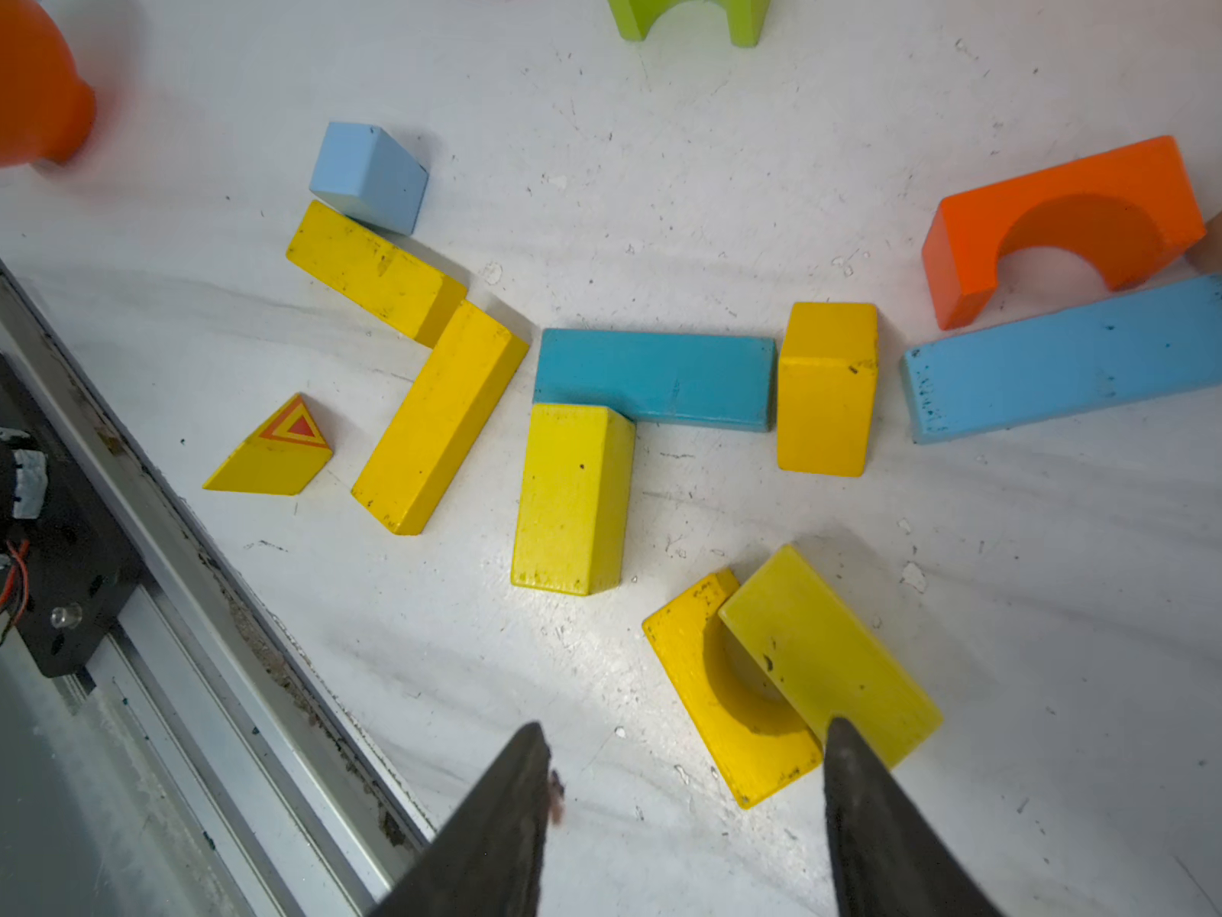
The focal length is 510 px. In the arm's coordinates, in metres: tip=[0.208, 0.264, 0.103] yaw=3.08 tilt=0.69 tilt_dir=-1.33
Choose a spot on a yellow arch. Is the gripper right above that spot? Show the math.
Yellow arch: pixel (706, 682)
Where the gripper would land: (735, 675)
Error right in the picture ≈ -0.008 m
Error up in the picture ≈ -0.001 m
Picture right, in the arm's axes = (cos(yaw), sin(yaw)) = (cos(3.08), sin(3.08)) = (-0.998, 0.062)
Picture up, in the arm's axes = (-sin(yaw), cos(yaw)) = (-0.062, -0.998)
Move = error right × picture right + error up × picture up = -0.008 × (-0.998, 0.062) + (-0.001) × (-0.062, -0.998) = (0.008, 0.001) m
New position = tip + move = (0.208, 0.264) + (0.008, 0.001) = (0.216, 0.265) m
Length of the move = √(0.008² + 0.001²) = 0.008 m
Lined up (within 0.02 m)? 0.008 < 0.02, so yes
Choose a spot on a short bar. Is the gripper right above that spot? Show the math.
Short bar: pixel (573, 495)
Where the gripper would land: (735, 675)
Error right in the picture ≈ -0.052 m
Error up in the picture ≈ 0.052 m
Picture right, in the arm's axes = (cos(yaw), sin(yaw)) = (cos(3.08), sin(3.08)) = (-0.998, 0.062)
Picture up, in the arm's axes = (-sin(yaw), cos(yaw)) = (-0.062, -0.998)
Move = error right × picture right + error up × picture up = -0.052 × (-0.998, 0.062) + 0.052 × (-0.062, -0.998) = (0.049, -0.055) m
New position = tip + move = (0.208, 0.264) + (0.049, -0.055) = (0.257, 0.209) m
Length of the move = √(0.049² + (-0.055)²) = 0.074 m
Lined up (within 0.02 m)? 0.074 ≥ 0.02, so no
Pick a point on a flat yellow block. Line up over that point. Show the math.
Flat yellow block: pixel (834, 650)
Where the gripper would land: (735, 675)
Error right in the picture ≈ 0.029 m
Error up in the picture ≈ 0.010 m
Picture right, in the arm's axes = (cos(yaw), sin(yaw)) = (cos(3.08), sin(3.08)) = (-0.998, 0.062)
Picture up, in the arm's axes = (-sin(yaw), cos(yaw)) = (-0.062, -0.998)
Move = error right × picture right + error up × picture up = 0.029 × (-0.998, 0.062) + 0.010 × (-0.062, -0.998) = (-0.030, -0.008) m
New position = tip + move = (0.208, 0.264) + (-0.030, -0.008) = (0.178, 0.256) m
Length of the move = √((-0.030)² + (-0.008)²) = 0.031 m
Lined up already (within 0.02 m)? 0.031 ≥ 0.02, so no
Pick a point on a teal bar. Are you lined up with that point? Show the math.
Teal bar: pixel (658, 377)
Where the gripper would land: (735, 675)
Error right in the picture ≈ -0.027 m
Error up in the picture ≈ 0.093 m
Picture right, in the arm's axes = (cos(yaw), sin(yaw)) = (cos(3.08), sin(3.08)) = (-0.998, 0.062)
Picture up, in the arm's axes = (-sin(yaw), cos(yaw)) = (-0.062, -0.998)
Move = error right × picture right + error up × picture up = -0.027 × (-0.998, 0.062) + 0.093 × (-0.062, -0.998) = (0.021, -0.094) m
New position = tip + move = (0.208, 0.264) + (0.021, -0.094) = (0.229, 0.170) m
Length of the move = √(0.021² + (-0.094)²) = 0.096 m
Lined up (within 0.02 m)? 0.096 ≥ 0.02, so no
